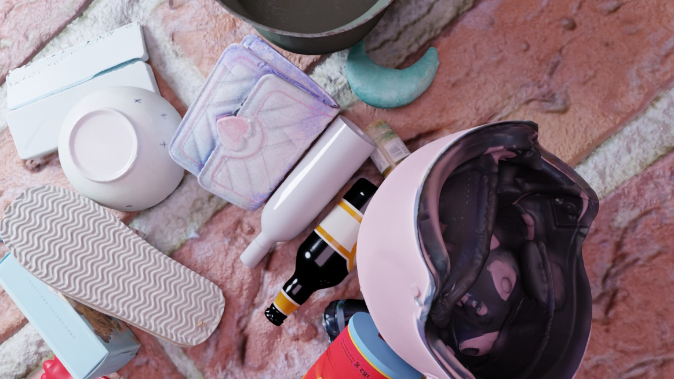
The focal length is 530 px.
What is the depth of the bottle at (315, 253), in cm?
57.3
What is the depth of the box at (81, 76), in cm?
67.7
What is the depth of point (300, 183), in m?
0.56
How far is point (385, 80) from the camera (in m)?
0.59
